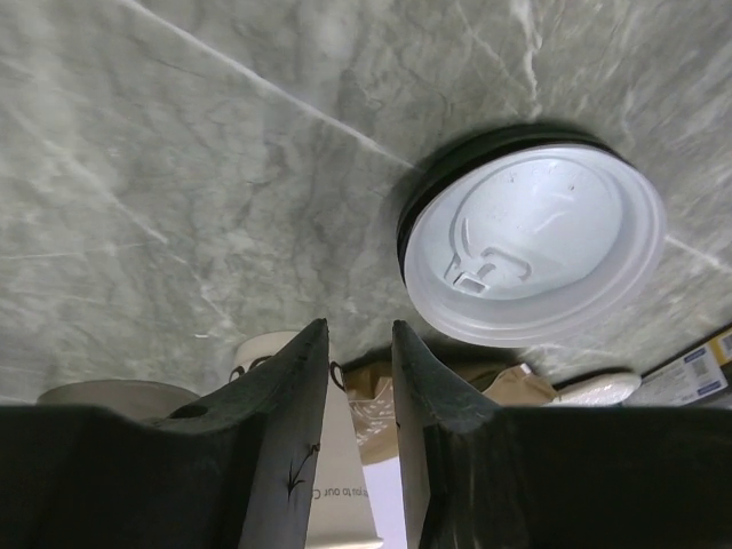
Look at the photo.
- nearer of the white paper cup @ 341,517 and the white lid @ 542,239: The white lid.
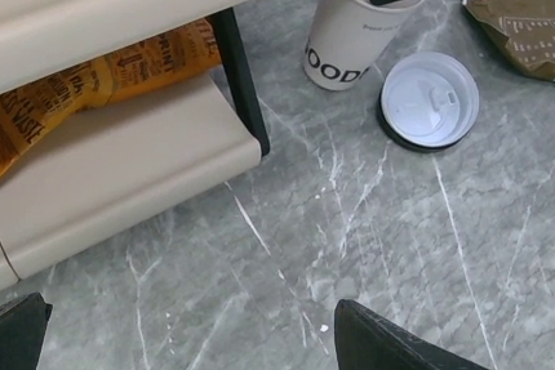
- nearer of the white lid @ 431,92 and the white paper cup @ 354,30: The white paper cup.
